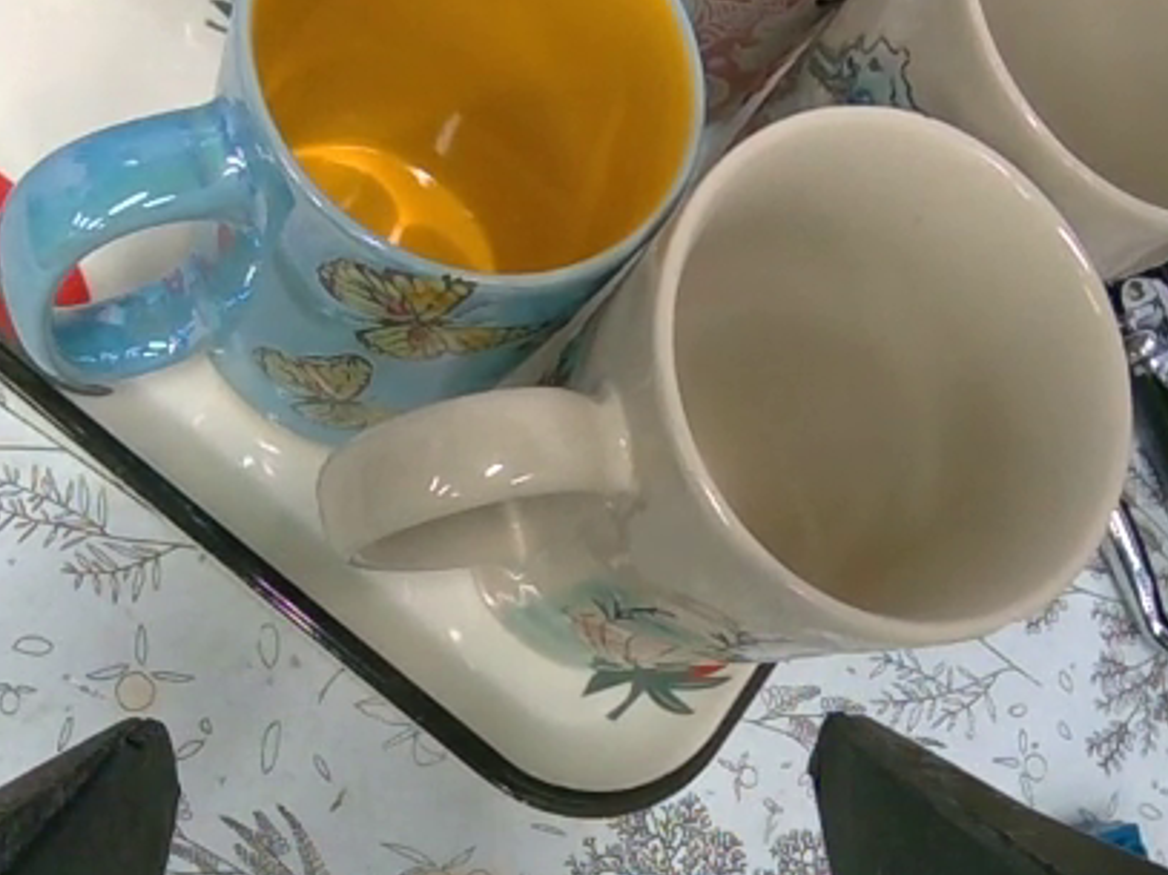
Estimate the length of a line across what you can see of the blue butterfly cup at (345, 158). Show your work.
Real size ≈ 7.6 cm
Edges: (226, 45), (541, 343)
Size in pixels = √((541 − 226)² + (343 − 45)²) = 434 px
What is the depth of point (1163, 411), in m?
0.386
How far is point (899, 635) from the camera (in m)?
0.196
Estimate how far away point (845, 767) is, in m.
0.137
